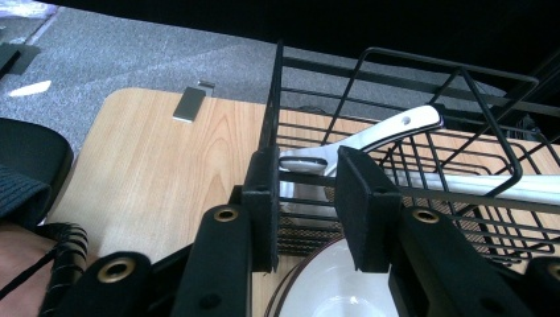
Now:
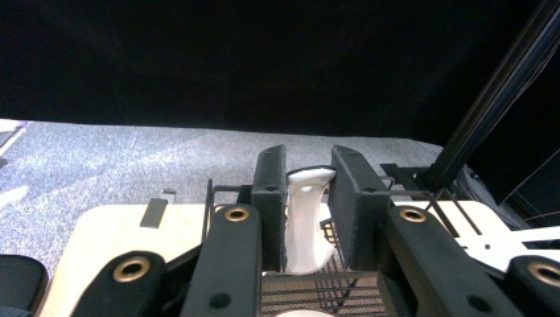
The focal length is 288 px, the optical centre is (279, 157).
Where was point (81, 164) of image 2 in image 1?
[112, 62]
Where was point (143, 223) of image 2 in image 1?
[177, 113]
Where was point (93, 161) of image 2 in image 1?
[124, 61]
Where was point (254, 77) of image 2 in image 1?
out of view
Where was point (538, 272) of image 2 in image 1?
on the gripper
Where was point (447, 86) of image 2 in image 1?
[538, 14]
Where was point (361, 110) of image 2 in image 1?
[421, 35]
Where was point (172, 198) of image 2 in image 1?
[210, 92]
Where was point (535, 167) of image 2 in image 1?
out of view
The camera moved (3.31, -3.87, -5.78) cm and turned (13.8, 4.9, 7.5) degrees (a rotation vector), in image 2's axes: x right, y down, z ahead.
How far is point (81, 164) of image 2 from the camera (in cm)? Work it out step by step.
Same point in image 1: (112, 62)
Lens distortion: small
Without the rotation = (112, 62) rotated by (-13.8, -4.9, -7.5) degrees = (78, 155)
Disparity in y = 155 - 164 = -9 px, too small to triangulate
Depth by eye ≈ 121.0 cm
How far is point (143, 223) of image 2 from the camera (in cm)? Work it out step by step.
Same point in image 1: (177, 113)
Lens distortion: small
Without the rotation = (177, 113) rotated by (-13.8, -4.9, -7.5) degrees = (148, 198)
Disparity in y = 198 - 223 = -25 px
Pixels from centre = 198 - 157 = 41 px
Depth = (focal length × move down - pixels from centre × move ahead) / disparity = (288 × (-3.87) - 41 × (-5.78)) / (-25) = (-1114.56 - (-236.98)) / (-25) = -877.58 / (-25) = 35.1 cm
